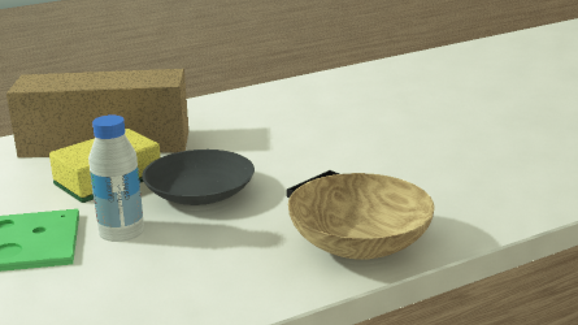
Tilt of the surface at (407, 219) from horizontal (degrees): 41°
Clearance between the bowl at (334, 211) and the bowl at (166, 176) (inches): 3.1 inches
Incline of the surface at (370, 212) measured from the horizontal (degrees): 36°
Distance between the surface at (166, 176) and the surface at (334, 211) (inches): 8.3 inches
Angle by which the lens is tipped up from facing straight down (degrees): 66°
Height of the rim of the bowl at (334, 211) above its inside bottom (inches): 1.6 inches
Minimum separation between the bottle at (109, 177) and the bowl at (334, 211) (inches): 5.9 inches
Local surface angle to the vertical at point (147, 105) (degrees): 0°
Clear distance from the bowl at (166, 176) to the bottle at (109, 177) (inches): 1.1 inches
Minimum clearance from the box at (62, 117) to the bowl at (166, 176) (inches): 2.2 inches
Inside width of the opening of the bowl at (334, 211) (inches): 5.3 inches
